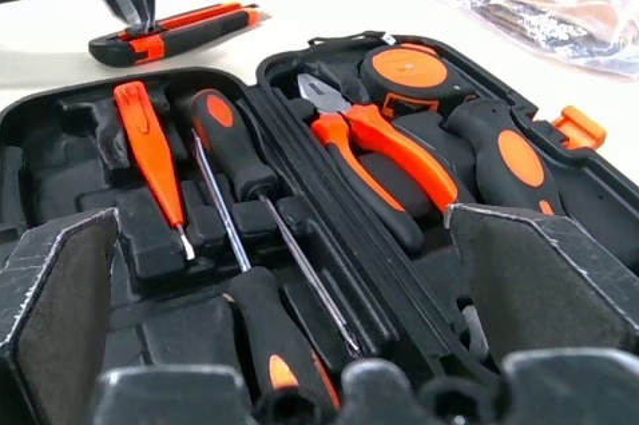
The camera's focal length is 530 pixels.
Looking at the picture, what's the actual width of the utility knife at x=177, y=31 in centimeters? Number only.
2.8
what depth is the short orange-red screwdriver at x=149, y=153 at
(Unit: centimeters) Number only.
26.8
